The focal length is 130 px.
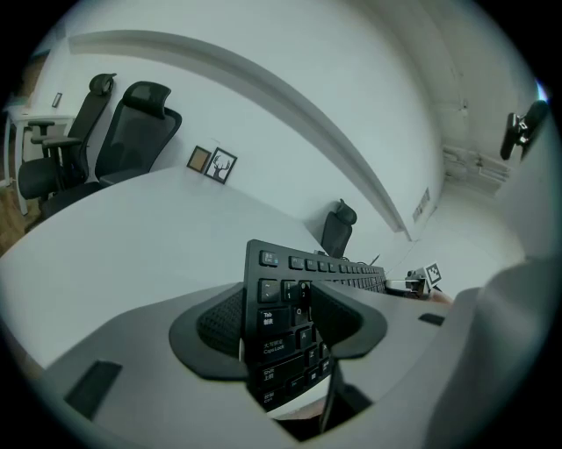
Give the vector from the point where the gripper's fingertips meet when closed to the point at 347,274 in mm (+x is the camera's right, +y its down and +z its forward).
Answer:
(76, 11, 40)

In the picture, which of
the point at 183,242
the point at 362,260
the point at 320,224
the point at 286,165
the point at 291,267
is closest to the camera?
the point at 291,267

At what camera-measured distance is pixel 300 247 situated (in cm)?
65.5

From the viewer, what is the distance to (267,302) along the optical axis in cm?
8.8

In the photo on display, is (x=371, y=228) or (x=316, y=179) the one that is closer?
(x=316, y=179)

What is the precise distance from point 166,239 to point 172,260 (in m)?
0.06

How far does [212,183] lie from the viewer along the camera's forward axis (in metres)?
0.75

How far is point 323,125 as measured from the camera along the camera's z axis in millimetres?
821

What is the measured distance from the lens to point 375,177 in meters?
1.05

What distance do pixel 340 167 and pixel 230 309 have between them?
125.7 cm

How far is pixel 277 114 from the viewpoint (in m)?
0.76

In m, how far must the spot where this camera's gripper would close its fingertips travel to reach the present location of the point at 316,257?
0.04

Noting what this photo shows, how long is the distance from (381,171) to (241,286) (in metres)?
1.43

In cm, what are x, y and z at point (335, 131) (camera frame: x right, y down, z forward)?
(39.6, -66.2, 79.7)

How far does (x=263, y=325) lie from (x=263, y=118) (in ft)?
3.42

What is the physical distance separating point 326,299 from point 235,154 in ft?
3.18

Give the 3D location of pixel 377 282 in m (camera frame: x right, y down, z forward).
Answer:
(0.181, 0.112, 0.204)

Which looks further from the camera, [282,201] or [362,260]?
[362,260]

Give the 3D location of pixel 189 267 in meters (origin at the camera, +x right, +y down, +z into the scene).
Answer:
(-0.189, 0.091, 0.235)

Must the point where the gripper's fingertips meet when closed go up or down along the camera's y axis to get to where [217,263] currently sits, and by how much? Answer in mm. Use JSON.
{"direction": "down", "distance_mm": 42}

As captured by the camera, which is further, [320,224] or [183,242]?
[320,224]

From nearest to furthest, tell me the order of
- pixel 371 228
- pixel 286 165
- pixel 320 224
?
pixel 286 165, pixel 320 224, pixel 371 228

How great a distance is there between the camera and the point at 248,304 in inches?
3.19

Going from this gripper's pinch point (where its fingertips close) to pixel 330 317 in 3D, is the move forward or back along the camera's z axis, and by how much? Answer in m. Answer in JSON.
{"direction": "back", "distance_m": 0.039}

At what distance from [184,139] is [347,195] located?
1.42 meters

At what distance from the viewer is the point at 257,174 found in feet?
3.02

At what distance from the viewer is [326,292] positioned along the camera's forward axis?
3.07 inches
